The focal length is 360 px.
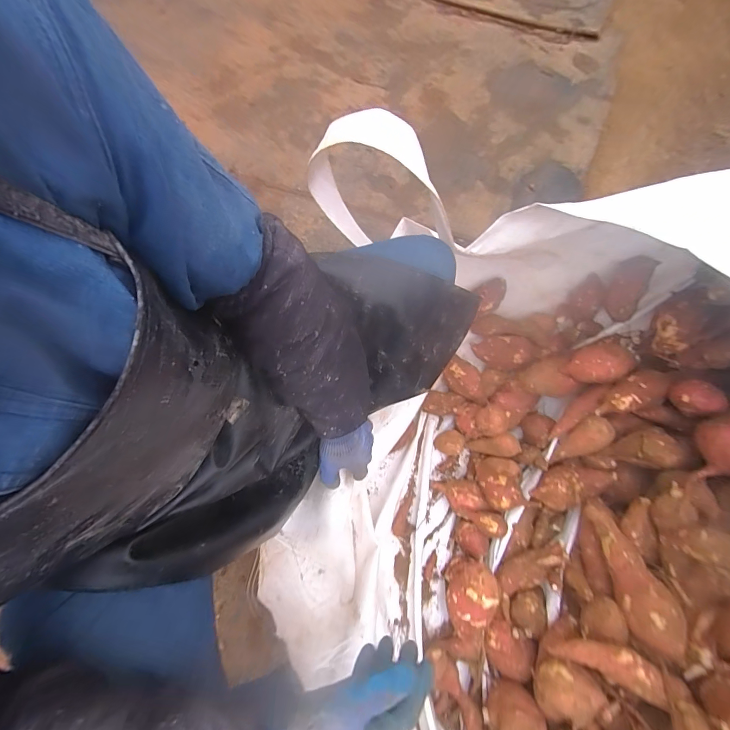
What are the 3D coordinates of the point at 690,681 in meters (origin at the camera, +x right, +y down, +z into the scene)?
(0.456, 0.443, 0.507)

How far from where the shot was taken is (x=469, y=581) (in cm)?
65.8

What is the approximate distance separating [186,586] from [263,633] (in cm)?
42.6

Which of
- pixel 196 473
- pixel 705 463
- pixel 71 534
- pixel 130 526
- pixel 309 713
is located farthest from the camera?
pixel 705 463

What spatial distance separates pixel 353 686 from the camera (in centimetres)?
30.2

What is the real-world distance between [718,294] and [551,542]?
500 millimetres

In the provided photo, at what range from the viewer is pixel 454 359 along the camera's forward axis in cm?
86.3

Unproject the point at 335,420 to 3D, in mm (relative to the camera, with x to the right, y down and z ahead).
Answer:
(-38, 72, 468)

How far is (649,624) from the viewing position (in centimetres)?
52.7

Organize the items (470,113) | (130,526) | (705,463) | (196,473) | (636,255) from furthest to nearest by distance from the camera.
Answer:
(470,113)
(636,255)
(705,463)
(196,473)
(130,526)

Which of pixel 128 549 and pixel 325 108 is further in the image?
pixel 325 108

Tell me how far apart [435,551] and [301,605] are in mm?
293

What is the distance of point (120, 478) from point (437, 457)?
70.5 cm

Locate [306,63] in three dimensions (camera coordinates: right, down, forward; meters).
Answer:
(-0.221, -1.131, 1.359)

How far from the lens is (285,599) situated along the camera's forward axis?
64.9cm

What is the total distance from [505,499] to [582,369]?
29.7cm

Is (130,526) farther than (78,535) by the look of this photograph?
Yes

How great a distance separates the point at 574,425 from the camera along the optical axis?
73.3 centimetres

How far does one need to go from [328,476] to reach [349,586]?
323 millimetres

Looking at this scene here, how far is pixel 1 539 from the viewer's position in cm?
19.8

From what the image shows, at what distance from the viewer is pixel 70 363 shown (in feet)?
0.61

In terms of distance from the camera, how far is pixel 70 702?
0.902ft

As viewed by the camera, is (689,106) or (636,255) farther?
(689,106)
